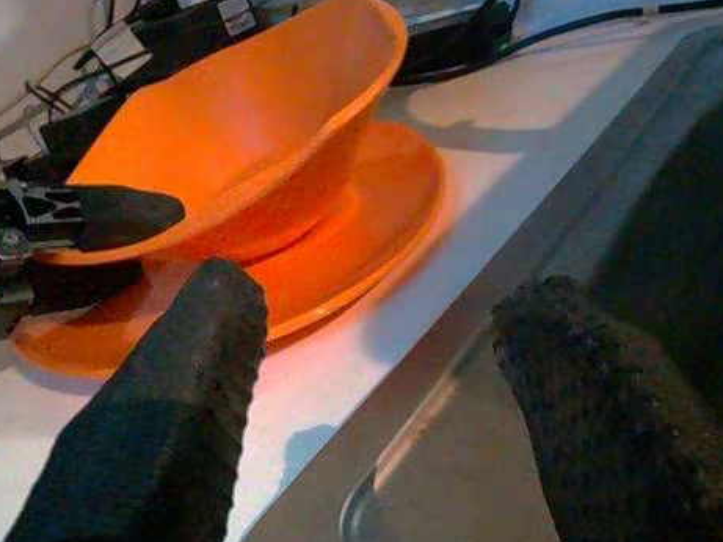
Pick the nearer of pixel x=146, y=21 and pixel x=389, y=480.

That would be pixel x=389, y=480.

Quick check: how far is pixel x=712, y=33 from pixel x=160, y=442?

Just about 41.5 cm.

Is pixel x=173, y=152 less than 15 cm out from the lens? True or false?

false

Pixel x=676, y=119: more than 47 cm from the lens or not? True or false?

false

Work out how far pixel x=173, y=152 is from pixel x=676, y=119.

Best guess: 26.4 cm.

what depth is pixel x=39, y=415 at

25.4 cm or so.

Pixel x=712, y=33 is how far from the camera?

37.0 cm, roughly.

